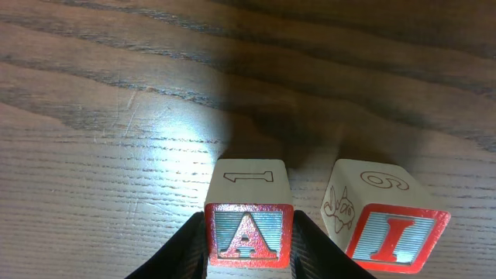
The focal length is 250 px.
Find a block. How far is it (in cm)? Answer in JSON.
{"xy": [248, 186], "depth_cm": 9.0}
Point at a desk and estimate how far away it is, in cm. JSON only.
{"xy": [117, 77], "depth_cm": 9.6}
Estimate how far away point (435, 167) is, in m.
0.11
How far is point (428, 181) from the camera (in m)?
0.11
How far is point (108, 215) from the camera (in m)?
0.12
